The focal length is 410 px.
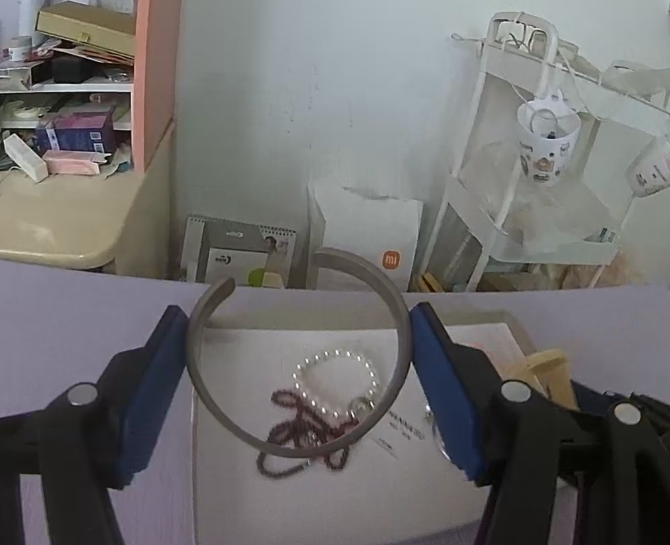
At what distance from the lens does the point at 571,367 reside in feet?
1.256

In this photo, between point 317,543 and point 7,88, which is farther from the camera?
point 7,88

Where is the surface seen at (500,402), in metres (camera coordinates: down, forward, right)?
(0.026, 0.074, 0.032)

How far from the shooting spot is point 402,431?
0.299 meters

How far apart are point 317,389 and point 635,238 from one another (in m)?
1.490

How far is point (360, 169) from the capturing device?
0.869 meters

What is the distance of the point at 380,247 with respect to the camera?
885mm

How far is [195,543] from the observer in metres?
0.198

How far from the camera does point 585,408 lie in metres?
0.230

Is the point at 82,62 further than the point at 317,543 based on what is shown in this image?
Yes

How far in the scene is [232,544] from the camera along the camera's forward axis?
0.206m

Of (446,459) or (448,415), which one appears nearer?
(448,415)

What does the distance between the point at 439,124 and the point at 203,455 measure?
792mm

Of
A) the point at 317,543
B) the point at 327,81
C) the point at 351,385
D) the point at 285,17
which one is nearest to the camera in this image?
the point at 317,543

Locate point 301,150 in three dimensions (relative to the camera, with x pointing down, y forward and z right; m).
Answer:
(-0.249, 0.818, -0.067)

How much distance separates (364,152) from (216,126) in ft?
1.028

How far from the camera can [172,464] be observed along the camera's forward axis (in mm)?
240

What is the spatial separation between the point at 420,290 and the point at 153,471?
2.587 feet

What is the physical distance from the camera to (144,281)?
0.361 m

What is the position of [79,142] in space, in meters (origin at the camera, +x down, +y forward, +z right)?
(-0.171, 0.474, -0.355)

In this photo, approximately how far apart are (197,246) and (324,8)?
1.809 ft

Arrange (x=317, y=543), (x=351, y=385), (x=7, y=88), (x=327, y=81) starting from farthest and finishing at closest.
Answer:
(x=327, y=81) → (x=7, y=88) → (x=351, y=385) → (x=317, y=543)

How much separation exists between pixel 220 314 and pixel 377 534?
0.686ft
